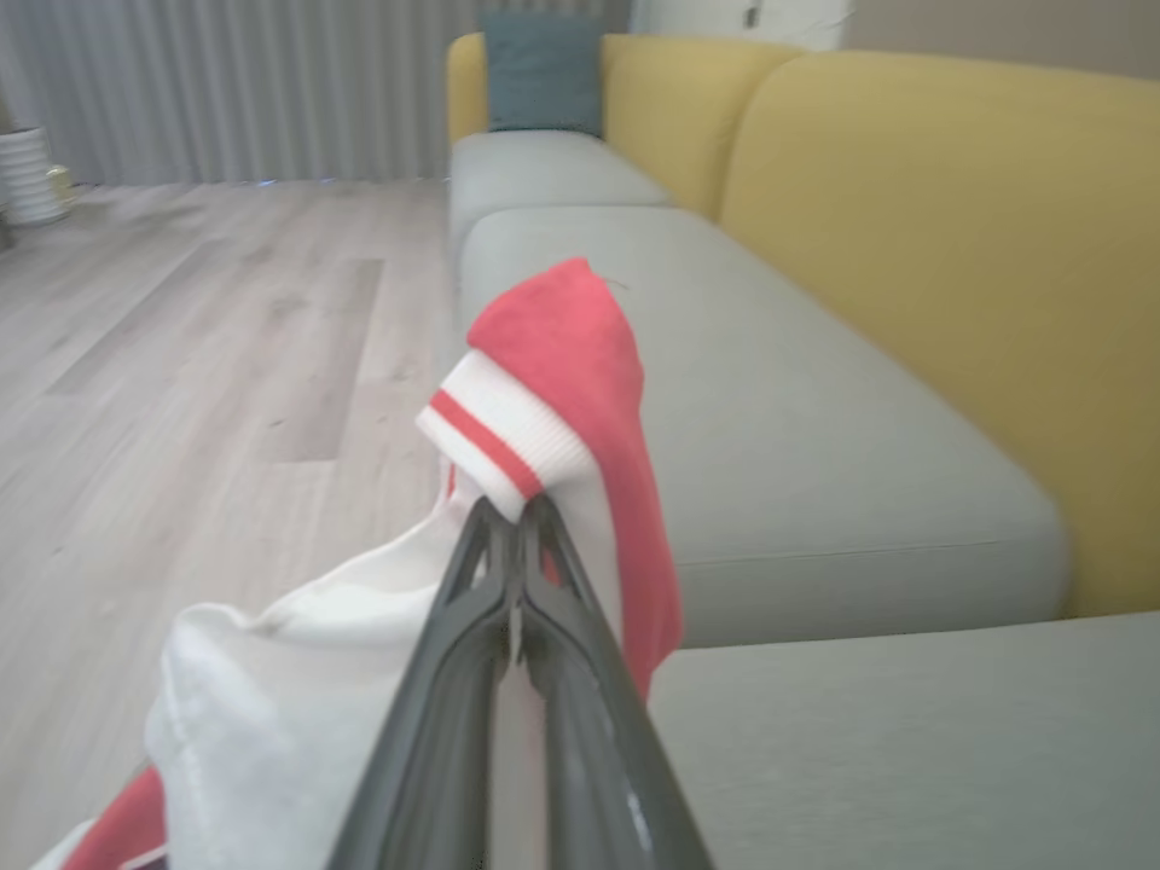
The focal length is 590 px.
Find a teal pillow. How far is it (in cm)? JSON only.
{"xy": [544, 46], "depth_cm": 217.7}
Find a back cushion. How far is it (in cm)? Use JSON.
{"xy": [1022, 213], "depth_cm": 63.3}
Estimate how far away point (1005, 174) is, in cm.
65.4
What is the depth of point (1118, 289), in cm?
53.7
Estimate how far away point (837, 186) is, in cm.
94.8
